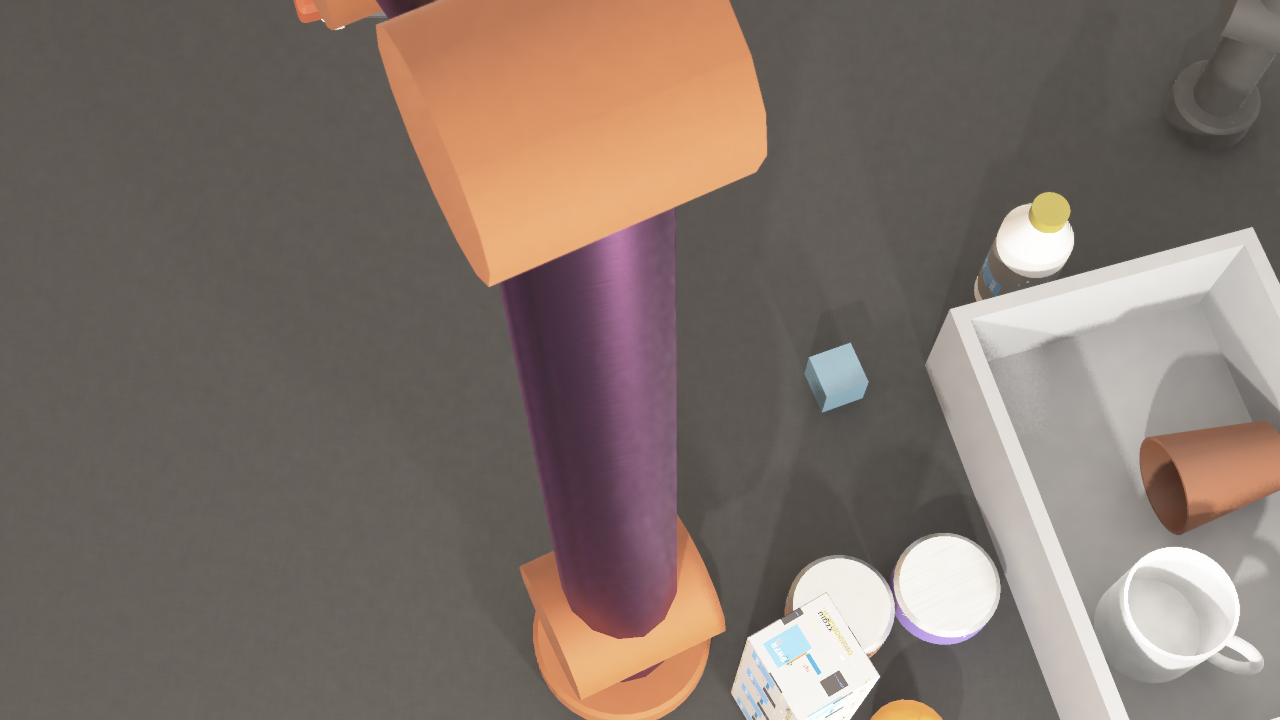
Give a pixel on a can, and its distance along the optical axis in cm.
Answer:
[944, 588], 134.2 cm

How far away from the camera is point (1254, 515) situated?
140.0cm

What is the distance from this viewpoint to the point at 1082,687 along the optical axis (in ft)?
4.148

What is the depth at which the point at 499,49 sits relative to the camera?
60.1cm

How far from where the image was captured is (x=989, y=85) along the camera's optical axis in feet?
5.096

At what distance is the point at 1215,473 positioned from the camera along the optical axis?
133.2 cm

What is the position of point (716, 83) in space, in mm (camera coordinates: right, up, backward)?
(28, 100, -614)

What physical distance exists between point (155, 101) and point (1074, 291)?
2.718 ft

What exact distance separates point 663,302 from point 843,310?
2.380ft

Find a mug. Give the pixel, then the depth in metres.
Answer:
[1171, 618], 1.363 metres

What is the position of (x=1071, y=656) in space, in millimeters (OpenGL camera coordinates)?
(323, -222, -1270)

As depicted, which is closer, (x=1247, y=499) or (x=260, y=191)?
(x=1247, y=499)

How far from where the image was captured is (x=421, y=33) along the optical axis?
0.609 m

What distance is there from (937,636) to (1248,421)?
33.9cm

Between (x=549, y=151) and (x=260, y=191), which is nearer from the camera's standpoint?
(x=549, y=151)

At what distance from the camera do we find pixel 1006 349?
1.434 metres

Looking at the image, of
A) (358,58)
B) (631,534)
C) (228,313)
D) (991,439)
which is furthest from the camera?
(358,58)

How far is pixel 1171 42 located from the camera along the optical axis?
1572 millimetres

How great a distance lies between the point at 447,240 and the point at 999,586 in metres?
0.556
